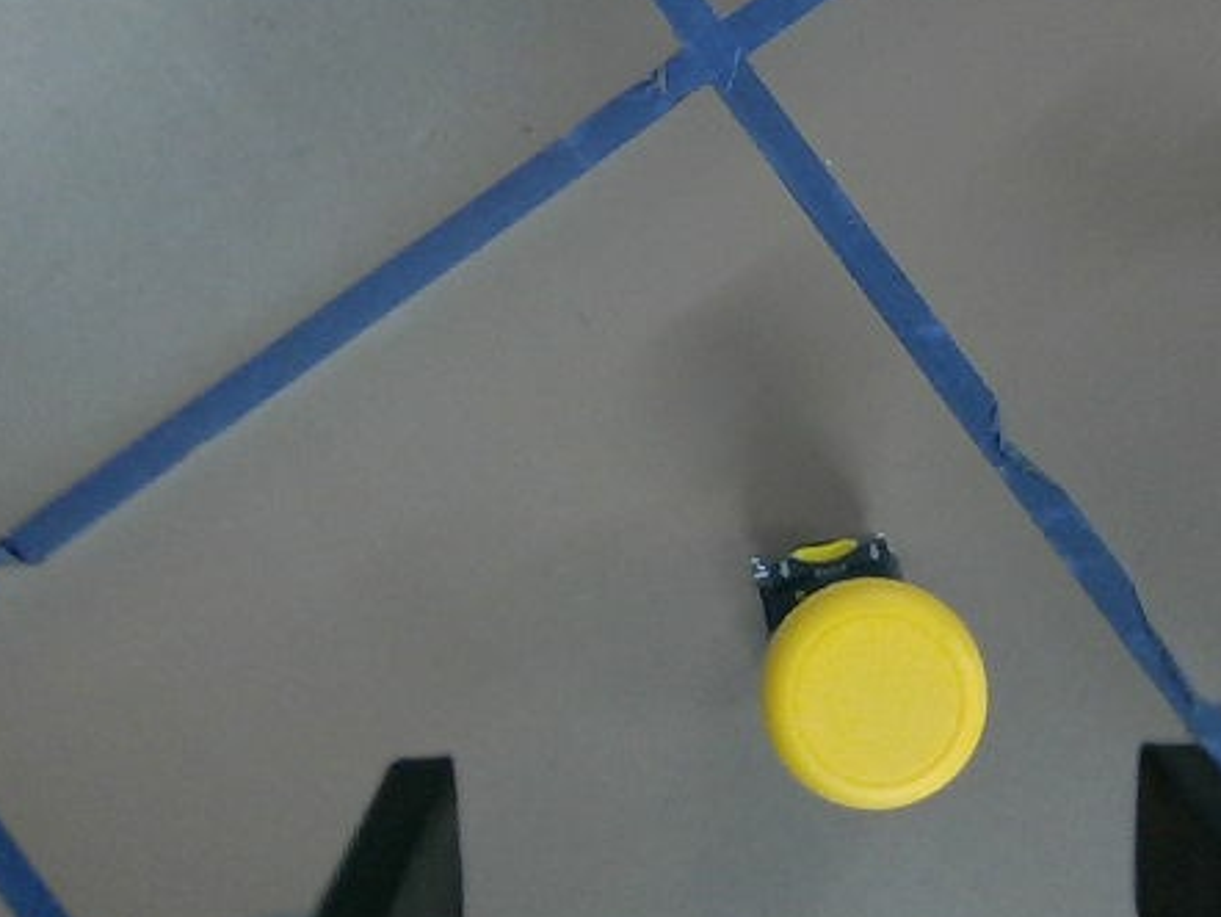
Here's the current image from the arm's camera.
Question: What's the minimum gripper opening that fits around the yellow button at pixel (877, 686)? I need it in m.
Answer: 0.045 m

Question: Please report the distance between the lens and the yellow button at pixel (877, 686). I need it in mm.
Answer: 257 mm

